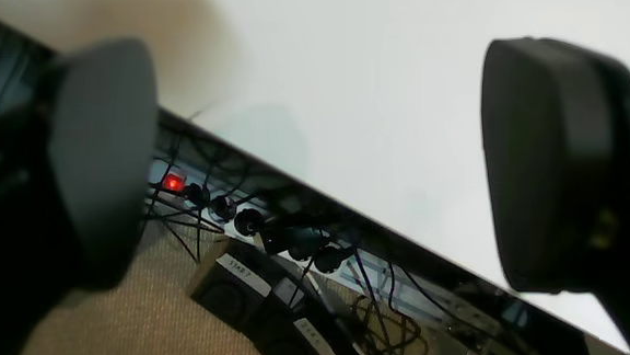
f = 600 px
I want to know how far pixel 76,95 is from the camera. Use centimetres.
8.0 centimetres
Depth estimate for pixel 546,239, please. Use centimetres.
8.0 centimetres
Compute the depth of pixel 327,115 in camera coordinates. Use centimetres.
17.7 centimetres
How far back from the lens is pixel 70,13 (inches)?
6.6 inches
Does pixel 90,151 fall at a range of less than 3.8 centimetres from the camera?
nope
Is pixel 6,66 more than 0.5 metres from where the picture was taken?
yep
